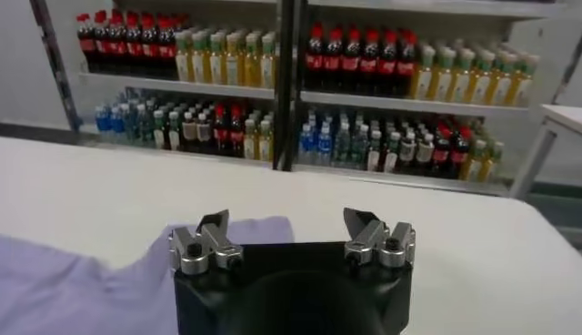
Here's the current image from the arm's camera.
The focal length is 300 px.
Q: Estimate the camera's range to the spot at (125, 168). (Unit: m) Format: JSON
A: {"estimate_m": 0.49}
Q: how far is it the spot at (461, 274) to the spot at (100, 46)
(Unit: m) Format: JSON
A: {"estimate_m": 1.52}
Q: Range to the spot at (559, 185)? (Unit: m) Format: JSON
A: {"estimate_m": 1.99}
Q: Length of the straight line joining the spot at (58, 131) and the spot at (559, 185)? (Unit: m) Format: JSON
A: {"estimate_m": 3.52}
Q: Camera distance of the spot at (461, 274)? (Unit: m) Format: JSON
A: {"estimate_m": 0.34}
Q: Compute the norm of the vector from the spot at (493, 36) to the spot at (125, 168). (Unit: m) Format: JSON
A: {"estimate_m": 1.60}
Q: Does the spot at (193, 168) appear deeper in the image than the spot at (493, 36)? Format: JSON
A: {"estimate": false}
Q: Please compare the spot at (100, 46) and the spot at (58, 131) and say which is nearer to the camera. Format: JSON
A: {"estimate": "spot at (100, 46)"}
